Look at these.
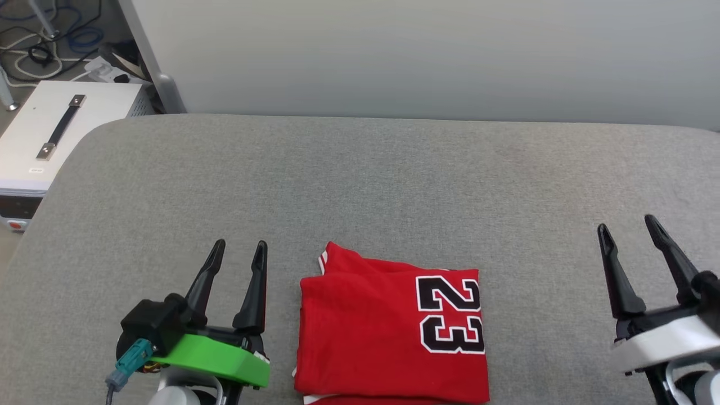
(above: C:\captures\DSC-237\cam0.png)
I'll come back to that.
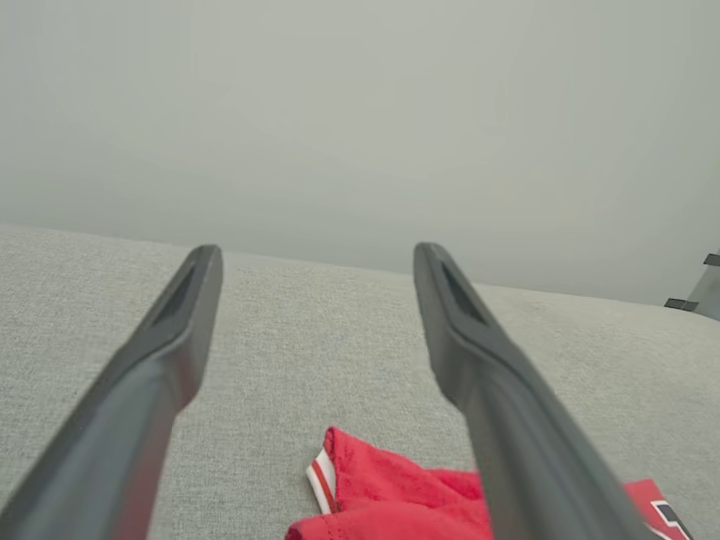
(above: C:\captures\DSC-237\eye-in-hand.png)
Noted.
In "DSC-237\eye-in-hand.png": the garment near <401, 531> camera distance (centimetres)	22.5
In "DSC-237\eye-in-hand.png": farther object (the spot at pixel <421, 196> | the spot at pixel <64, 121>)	spot at pixel <421, 196>
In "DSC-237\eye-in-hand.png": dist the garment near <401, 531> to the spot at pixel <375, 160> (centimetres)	53.3
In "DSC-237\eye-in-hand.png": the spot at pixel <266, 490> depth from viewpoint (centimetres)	25.8
